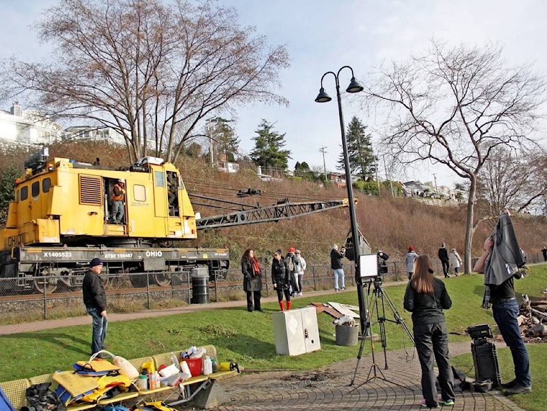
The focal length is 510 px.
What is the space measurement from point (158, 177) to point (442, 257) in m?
17.2

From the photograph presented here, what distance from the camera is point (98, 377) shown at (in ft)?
21.0

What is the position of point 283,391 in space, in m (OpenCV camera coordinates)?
(0.16, 2.98, 8.16)

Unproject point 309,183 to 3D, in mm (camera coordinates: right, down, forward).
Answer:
(3678, -2269, 52239)

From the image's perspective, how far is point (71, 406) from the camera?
5908 millimetres

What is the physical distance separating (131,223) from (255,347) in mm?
7133

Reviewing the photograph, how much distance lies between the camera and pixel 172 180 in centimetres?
1863

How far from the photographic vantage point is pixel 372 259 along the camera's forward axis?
9319 mm

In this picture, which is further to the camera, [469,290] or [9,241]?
[469,290]

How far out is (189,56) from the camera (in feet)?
78.9

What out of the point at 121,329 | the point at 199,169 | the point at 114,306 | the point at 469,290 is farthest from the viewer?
the point at 199,169

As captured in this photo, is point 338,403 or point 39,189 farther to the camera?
point 39,189

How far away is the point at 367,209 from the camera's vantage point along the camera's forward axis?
49.6m

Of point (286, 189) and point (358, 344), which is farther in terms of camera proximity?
point (286, 189)

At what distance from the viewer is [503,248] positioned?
7.07m

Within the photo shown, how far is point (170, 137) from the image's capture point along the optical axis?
81.7ft

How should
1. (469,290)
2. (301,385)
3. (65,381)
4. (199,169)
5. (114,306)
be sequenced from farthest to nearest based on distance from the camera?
1. (199,169)
2. (469,290)
3. (114,306)
4. (301,385)
5. (65,381)

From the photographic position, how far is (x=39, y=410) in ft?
18.3

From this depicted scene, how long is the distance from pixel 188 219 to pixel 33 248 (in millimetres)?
5942

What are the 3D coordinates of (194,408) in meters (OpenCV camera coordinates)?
(-1.16, 2.97, 7.42)

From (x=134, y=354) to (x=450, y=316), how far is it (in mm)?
12496

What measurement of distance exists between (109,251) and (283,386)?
959cm

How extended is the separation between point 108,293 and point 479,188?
36604 mm
